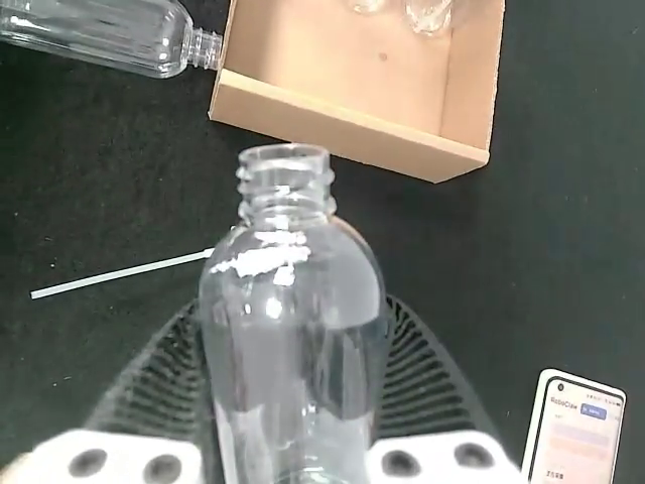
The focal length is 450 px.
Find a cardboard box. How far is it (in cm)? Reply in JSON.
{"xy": [344, 125], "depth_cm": 22.7}
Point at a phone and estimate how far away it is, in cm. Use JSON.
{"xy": [579, 428], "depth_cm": 31.2}
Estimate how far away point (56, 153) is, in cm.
22.7
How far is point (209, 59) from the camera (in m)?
0.250
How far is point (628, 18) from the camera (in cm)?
36.3
